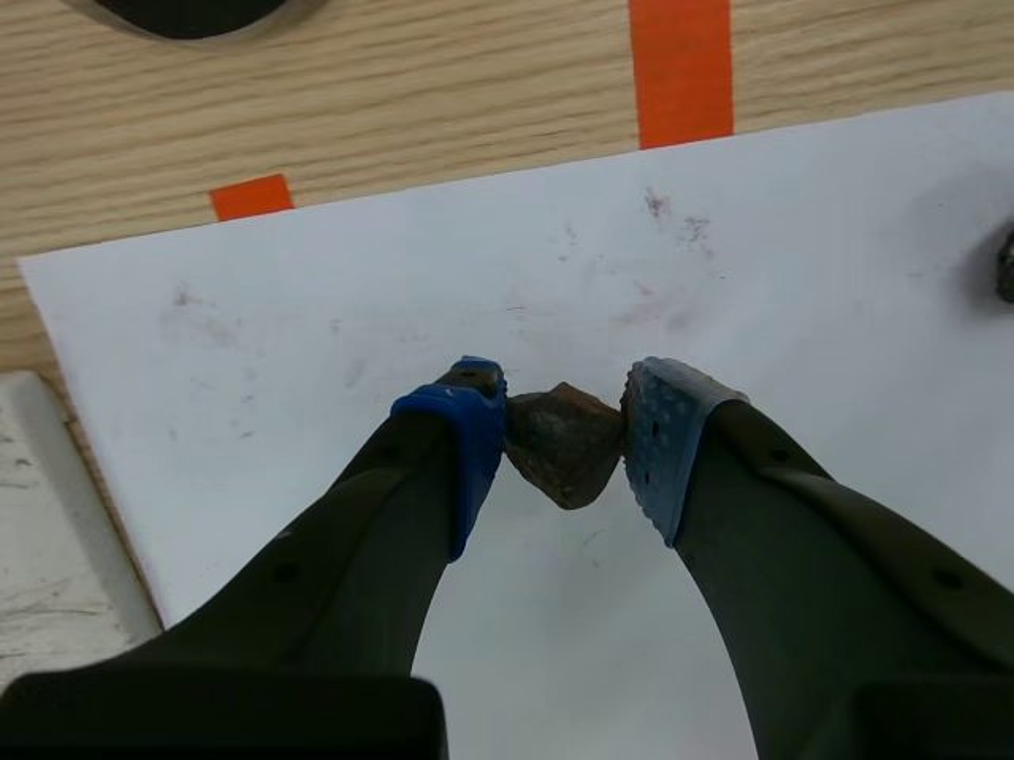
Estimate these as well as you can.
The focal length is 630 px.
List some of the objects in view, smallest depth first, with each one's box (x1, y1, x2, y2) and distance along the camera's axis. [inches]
1. orange tape strip: [629, 0, 734, 149]; 5.1 in
2. white paper sheet: [22, 93, 1014, 758]; 5.6 in
3. orange tape strip: [209, 174, 295, 222]; 5.8 in
4. white wooden block: [0, 372, 160, 687]; 7.2 in

